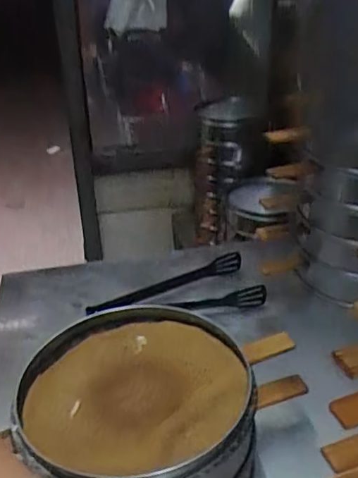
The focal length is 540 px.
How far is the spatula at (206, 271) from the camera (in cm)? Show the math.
Endpoints: (86, 308), (241, 259)
Physical size ≈ 26.8 cm
Size in pixels = √((241 − 86)² + (308 − 259)²) = 163 px
Depth = focal length × physical size ÷ size in pixels = 540 × 26.8 ÷ 163 = 88.8 cm
